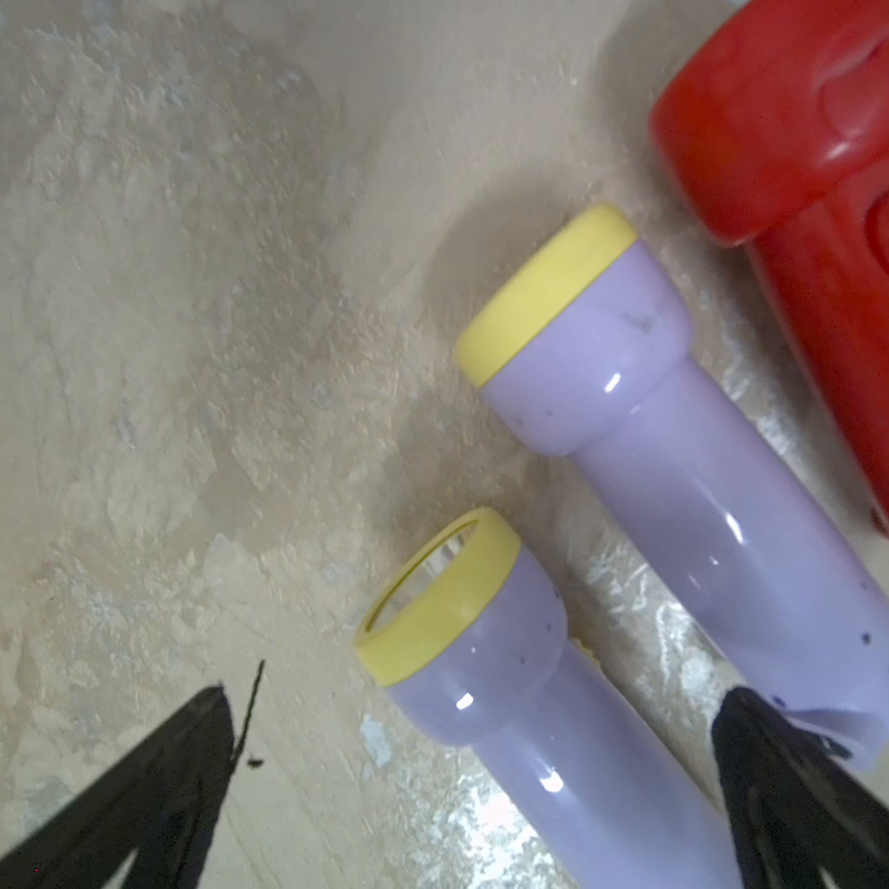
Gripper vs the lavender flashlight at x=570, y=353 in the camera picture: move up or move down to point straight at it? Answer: up
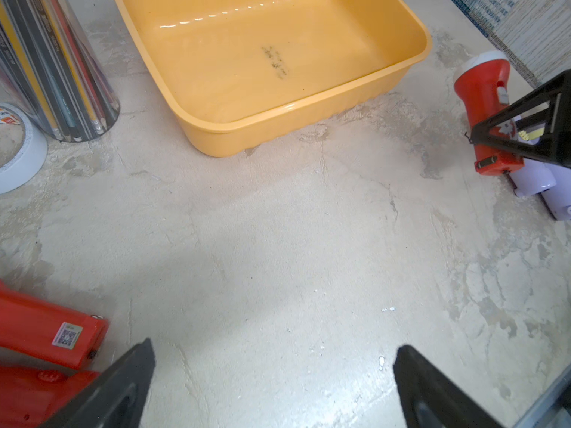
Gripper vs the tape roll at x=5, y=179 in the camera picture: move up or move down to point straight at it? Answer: up
